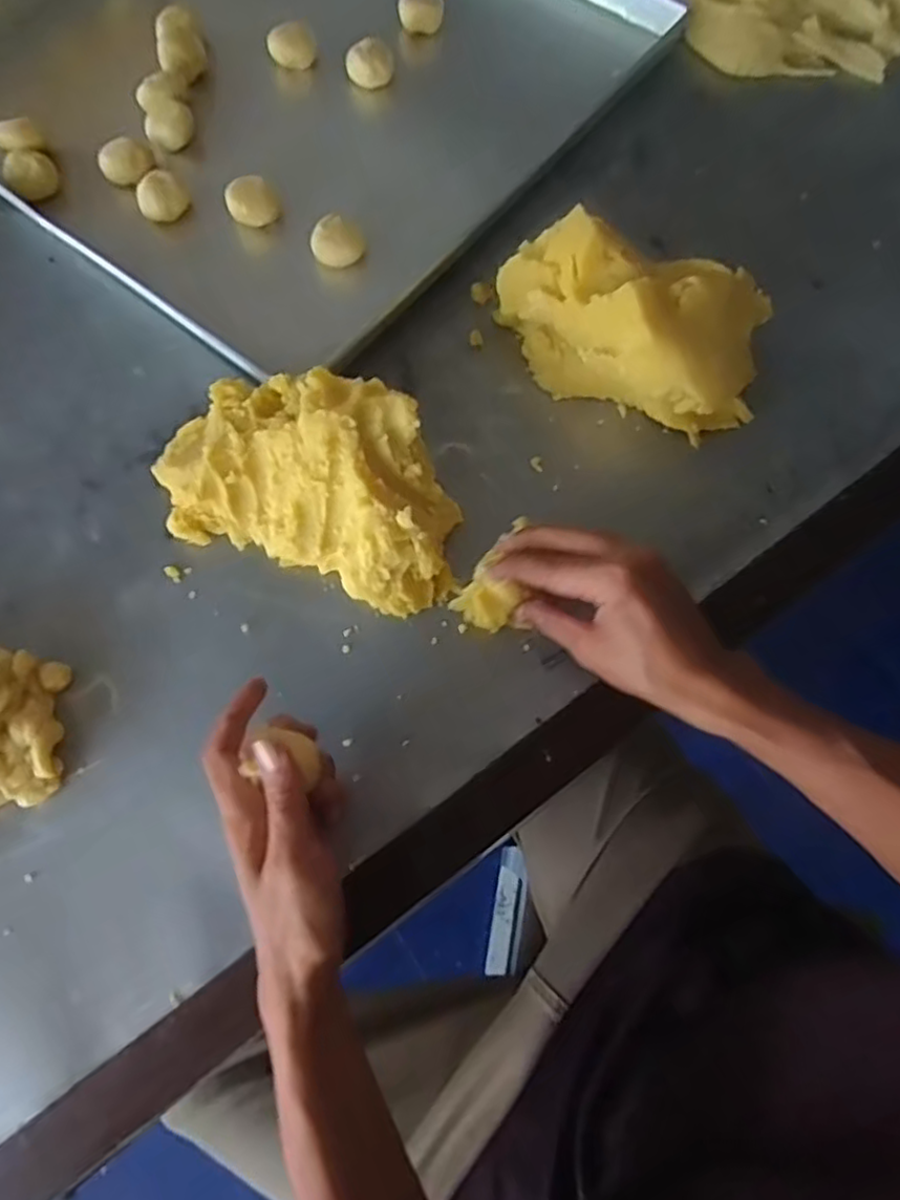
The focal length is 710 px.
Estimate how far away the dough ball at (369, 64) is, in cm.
60.9
